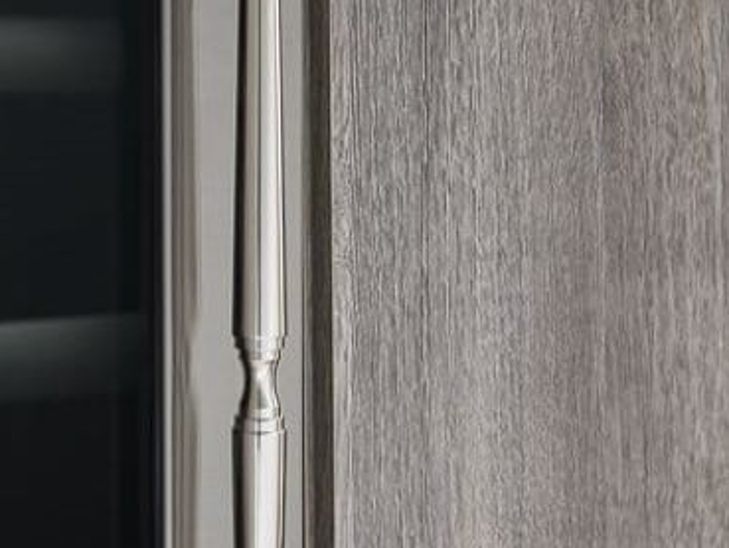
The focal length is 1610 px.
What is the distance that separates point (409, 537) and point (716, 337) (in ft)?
0.87

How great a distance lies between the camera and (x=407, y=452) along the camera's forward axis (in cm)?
84

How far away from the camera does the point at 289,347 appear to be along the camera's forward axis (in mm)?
805

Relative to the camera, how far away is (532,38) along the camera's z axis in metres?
0.90

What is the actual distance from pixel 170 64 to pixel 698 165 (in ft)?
1.20

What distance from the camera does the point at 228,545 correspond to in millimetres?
767

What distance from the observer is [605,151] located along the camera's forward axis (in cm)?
93

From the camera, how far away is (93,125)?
75cm

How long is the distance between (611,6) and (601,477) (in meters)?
0.27

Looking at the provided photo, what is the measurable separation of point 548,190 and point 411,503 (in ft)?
0.63

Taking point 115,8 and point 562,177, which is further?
point 562,177

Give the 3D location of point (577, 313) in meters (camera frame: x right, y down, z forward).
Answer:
(0.12, 0.02, 0.92)

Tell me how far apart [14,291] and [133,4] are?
0.15 metres

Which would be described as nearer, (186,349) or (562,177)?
(186,349)

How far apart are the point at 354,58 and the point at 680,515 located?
35 centimetres

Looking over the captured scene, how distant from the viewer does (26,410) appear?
73cm

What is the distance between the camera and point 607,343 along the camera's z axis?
931 mm

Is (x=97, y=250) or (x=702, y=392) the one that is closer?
(x=97, y=250)

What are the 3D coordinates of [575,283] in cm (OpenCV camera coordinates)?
(12, 1, 92)

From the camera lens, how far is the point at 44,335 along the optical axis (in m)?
0.73

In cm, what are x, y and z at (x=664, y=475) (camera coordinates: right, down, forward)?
(18, 12, 96)
